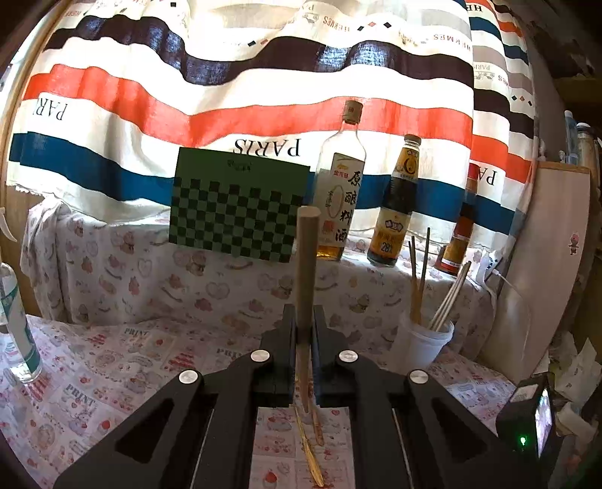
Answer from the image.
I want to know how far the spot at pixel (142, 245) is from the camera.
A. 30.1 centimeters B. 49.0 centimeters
A

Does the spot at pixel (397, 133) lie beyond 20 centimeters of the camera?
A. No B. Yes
B

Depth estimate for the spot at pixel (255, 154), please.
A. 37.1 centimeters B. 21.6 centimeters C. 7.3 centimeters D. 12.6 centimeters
A

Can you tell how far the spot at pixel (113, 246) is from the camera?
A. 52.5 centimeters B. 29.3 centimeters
B

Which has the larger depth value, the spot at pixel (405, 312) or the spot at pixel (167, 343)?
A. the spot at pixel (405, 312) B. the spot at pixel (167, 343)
A

